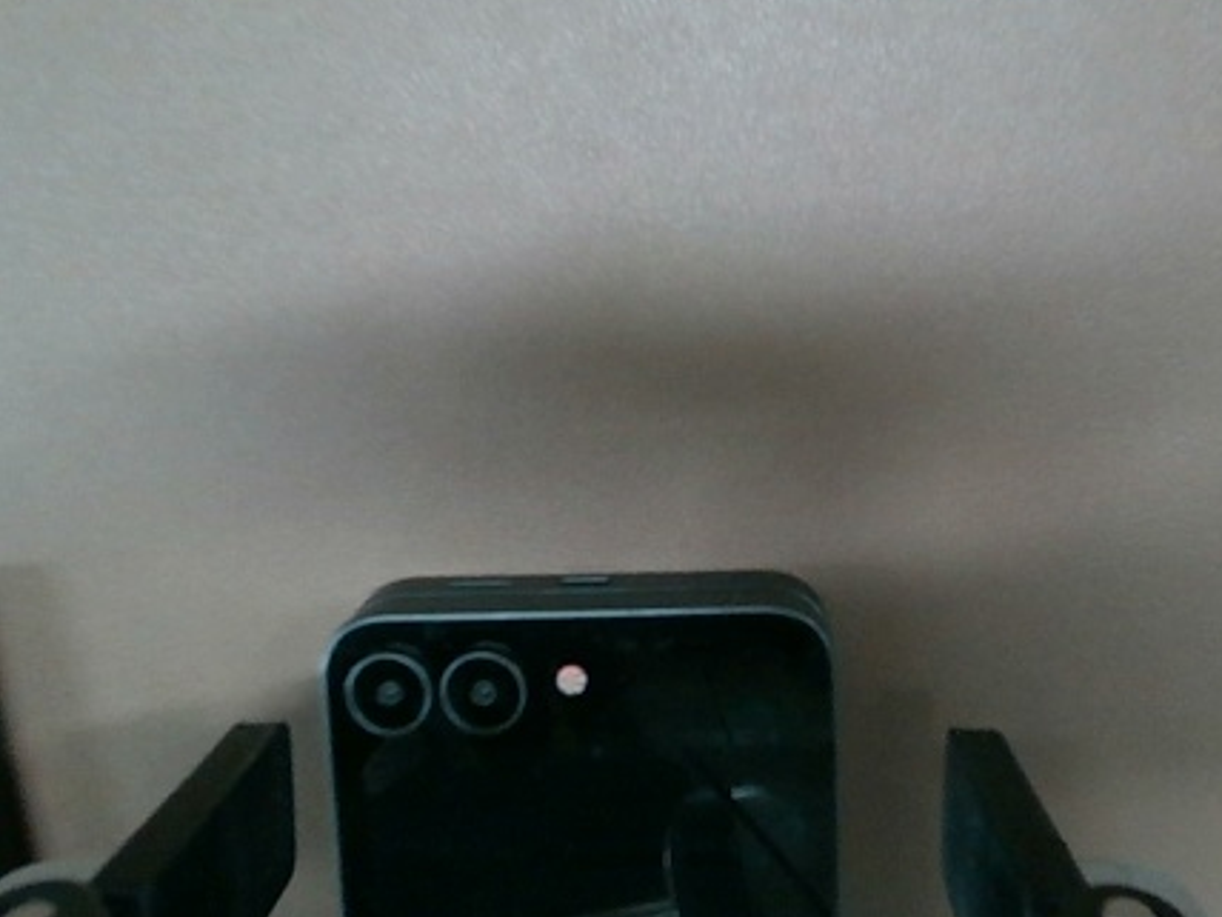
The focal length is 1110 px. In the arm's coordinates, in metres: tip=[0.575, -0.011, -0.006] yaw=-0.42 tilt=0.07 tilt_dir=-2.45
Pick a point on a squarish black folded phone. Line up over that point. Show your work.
Squarish black folded phone: at (583, 784)
Where the gripper would land: (621, 753)
Error right in the image ~ -0.004 m
Error up in the image ~ 0.002 m
Image right, in the arm's axes = (cos(yaw), sin(yaw)) = (cos(-0.42), sin(-0.42)) = (0.913, -0.408)
Image up, in the arm's axes = (-sin(yaw), cos(yaw)) = (0.408, 0.913)
Move = error right * image right + error up * image up = -0.004 * (0.913, -0.408) + 0.002 * (0.408, 0.913) = (-0.003, 0.003) m
New position = tip + move = (0.575, -0.011) + (-0.003, 0.003) = (0.572, -0.008) m
Distance to move = sqrt((-0.003)**2 + 0.003**2) = 0.004 m
Lined up before moving (within 0.02 m)? 0.004 < 0.02, so yes
